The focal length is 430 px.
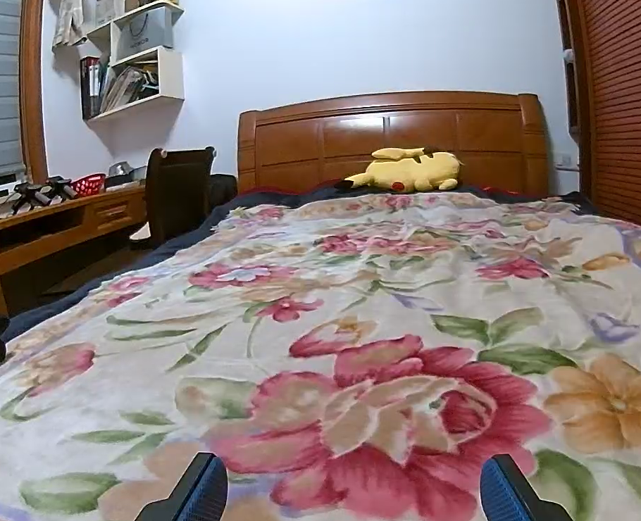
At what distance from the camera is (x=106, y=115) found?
6.723ft

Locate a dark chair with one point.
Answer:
[177, 186]

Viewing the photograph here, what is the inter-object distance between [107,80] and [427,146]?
5.633ft

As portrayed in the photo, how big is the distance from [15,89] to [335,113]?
1.66 metres

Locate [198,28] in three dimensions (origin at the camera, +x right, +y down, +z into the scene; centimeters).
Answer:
(-65.9, -125.1, 206.6)

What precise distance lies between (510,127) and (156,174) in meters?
1.55

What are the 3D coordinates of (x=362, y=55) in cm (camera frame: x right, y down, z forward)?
(17.9, -99.2, 195.9)

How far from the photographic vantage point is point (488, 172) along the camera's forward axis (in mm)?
1880

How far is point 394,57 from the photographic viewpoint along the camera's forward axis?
1934 millimetres

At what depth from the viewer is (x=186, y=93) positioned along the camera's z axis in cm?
211.6

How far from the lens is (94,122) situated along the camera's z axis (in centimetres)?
215.0

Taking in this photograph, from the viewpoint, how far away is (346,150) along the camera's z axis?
6.453ft

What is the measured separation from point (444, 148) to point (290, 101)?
74.9 centimetres

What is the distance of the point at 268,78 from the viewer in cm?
204.4

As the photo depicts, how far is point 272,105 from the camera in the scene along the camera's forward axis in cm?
204.8
